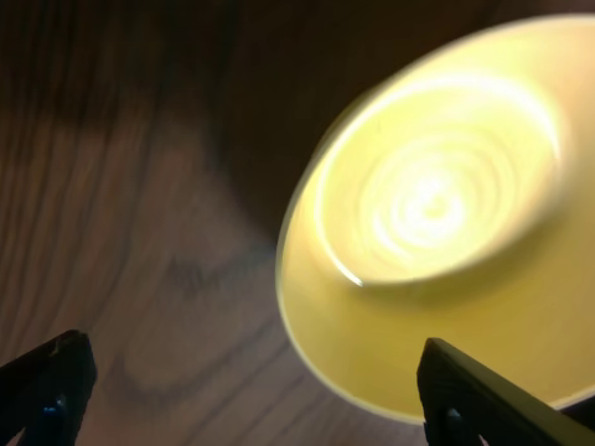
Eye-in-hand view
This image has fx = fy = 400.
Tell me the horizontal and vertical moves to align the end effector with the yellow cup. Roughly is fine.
8 centimetres right; 0 centimetres up
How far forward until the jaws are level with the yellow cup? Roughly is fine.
6 centimetres
